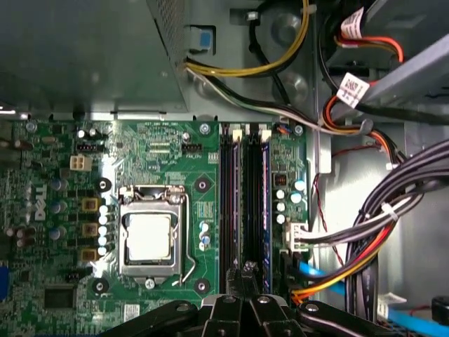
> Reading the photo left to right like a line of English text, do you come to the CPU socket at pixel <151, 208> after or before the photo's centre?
before
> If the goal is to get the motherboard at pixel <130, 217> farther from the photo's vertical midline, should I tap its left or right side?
right
